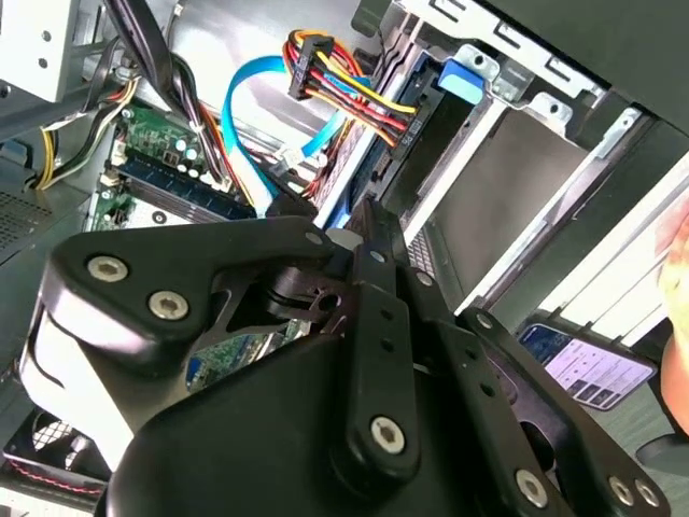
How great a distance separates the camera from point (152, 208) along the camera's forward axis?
350 millimetres

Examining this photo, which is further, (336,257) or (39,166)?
(39,166)

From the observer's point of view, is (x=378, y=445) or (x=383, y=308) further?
(x=383, y=308)

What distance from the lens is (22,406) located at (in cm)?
32.9

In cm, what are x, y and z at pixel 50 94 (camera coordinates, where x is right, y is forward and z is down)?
(-11.2, 16.1, -6.2)

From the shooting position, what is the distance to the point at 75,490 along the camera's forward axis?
30.3 cm

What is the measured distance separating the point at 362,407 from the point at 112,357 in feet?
0.134

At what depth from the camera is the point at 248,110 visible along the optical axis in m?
0.322

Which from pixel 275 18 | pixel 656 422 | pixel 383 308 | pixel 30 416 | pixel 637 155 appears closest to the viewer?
pixel 383 308

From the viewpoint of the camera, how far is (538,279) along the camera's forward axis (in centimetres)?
18.6

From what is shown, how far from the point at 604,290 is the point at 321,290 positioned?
0.384 m

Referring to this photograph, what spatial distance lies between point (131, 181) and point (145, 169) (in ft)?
0.050

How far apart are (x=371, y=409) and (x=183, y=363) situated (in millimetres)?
33

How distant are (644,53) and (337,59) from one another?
12.2 centimetres

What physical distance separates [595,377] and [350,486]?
47.7cm

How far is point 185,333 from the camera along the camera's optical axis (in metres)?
0.068

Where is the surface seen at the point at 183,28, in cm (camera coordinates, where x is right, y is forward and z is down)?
(-11.2, 29.5, -15.9)

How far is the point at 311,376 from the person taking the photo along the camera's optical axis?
7.8 centimetres

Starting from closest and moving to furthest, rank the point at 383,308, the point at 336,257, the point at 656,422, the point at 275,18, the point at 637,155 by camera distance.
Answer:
the point at 383,308
the point at 336,257
the point at 637,155
the point at 275,18
the point at 656,422

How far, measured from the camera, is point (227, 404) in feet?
0.213

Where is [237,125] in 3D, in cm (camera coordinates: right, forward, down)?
(-8.1, 32.6, -10.0)

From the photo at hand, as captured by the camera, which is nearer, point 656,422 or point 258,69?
point 258,69

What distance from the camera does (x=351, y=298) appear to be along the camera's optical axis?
9.8 cm
